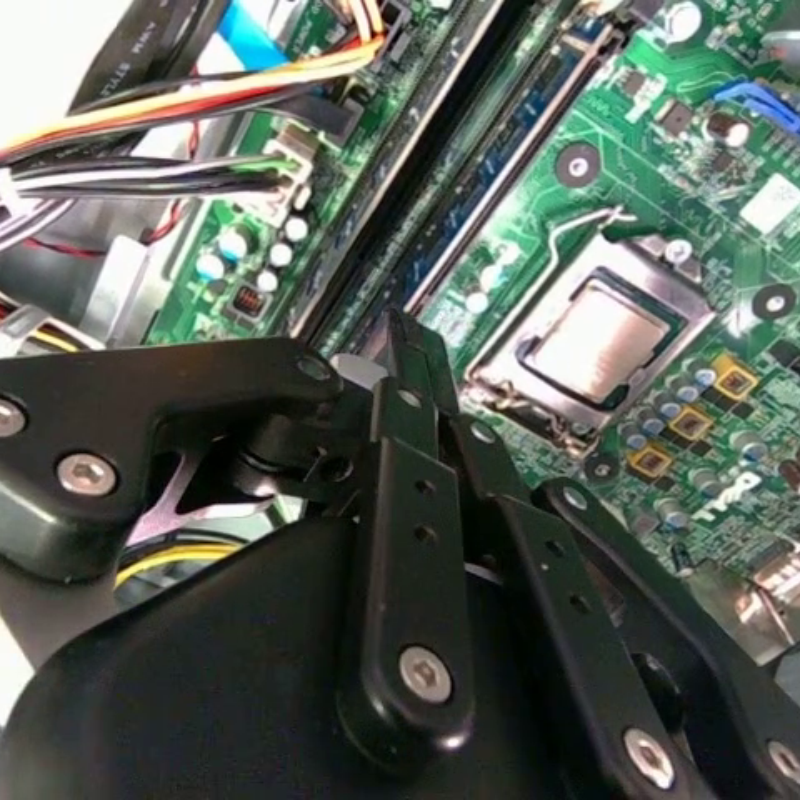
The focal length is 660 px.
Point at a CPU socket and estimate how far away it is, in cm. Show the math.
Location: (584, 345)
Edges: (515, 418), (662, 261)
Apparent size = sqrt((662 - 515)**2 + (418 - 261)**2) = 215 px
Real size ~ 6.4 cm
Depth = focal length * real size / apparent size = 660 * 6.4 / 215 = 19.6 cm
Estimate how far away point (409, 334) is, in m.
0.161
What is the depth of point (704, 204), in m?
0.179
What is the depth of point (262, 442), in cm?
11.0
